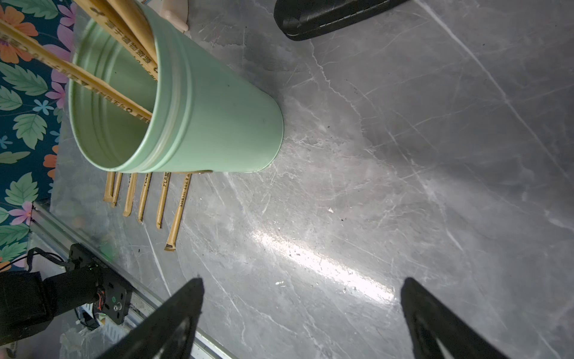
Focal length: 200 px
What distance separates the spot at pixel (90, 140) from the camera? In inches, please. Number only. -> 5.9
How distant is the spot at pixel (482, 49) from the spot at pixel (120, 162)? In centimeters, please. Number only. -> 32.3
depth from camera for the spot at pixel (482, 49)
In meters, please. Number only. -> 0.184
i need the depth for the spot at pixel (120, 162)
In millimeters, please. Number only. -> 154
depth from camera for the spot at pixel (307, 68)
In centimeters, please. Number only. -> 24.6
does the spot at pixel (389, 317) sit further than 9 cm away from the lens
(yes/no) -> Yes
